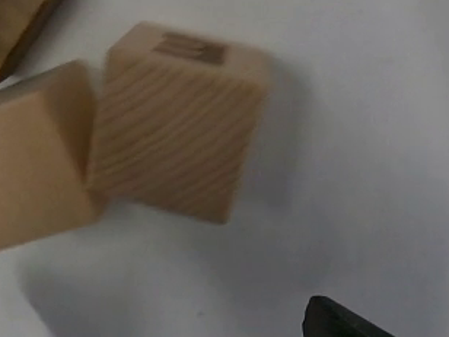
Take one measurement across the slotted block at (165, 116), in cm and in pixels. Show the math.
Physical size ~ 2.9 cm
Endpoints: (101, 100), (250, 139)
Size in the image = sqrt((250 - 101)**2 + (139 - 100)**2) = 154 px
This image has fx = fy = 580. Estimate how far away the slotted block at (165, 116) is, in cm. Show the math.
Distance from the camera = focal length * physical size / size in the image = 580 * 2.9 / 154 = 10.9 cm
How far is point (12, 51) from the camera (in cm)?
12.2
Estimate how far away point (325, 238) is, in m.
0.15
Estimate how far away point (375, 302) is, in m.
0.15
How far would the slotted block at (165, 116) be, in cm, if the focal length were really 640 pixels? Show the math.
Distance from the camera = focal length * physical size / size in the image = 640 * 2.9 / 154 = 12.1 cm
